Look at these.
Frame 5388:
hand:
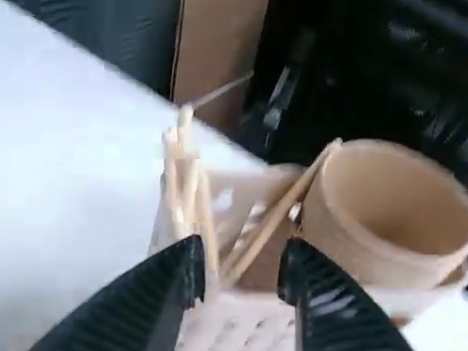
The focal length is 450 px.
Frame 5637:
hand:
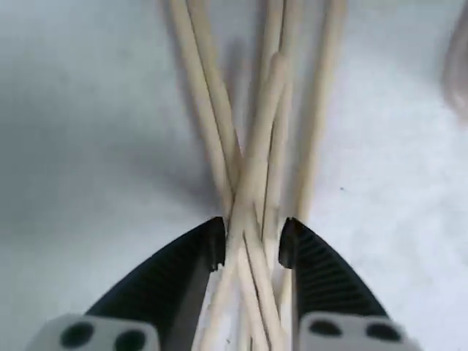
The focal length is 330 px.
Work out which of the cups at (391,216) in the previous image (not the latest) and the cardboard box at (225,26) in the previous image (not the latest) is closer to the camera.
The cups, it seems.
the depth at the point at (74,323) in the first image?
It's roughly 92 millimetres from the lens.
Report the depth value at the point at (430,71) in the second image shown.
Roughly 118 millimetres from the viewpoint.
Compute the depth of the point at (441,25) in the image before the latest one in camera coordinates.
Maybe 474 millimetres.
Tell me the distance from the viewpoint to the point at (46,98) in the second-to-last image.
Close to 446 millimetres.
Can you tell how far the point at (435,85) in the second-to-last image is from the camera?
Approximately 530 millimetres.
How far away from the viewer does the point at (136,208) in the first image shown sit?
The point at (136,208) in the first image shown sits about 386 millimetres away.
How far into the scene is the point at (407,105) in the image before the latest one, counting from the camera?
Around 578 millimetres.
